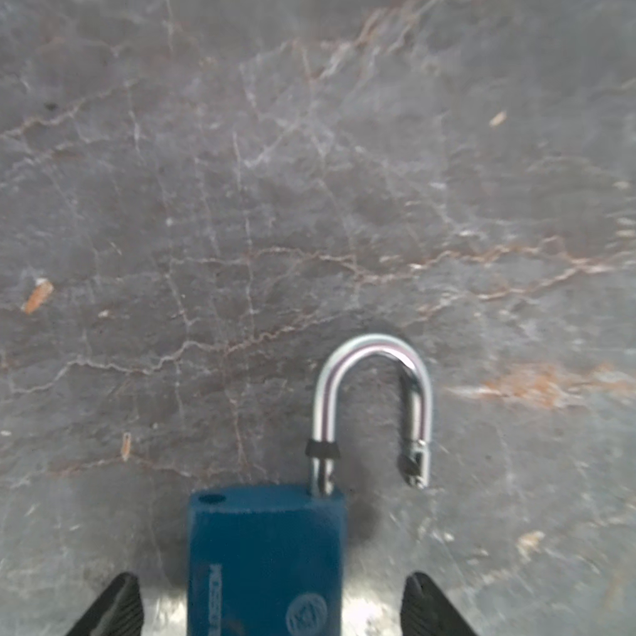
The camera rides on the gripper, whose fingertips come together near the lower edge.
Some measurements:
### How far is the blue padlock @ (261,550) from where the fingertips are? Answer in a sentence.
Distance from the claw tips to the blue padlock @ (261,550) is estimated at 1.1 cm.

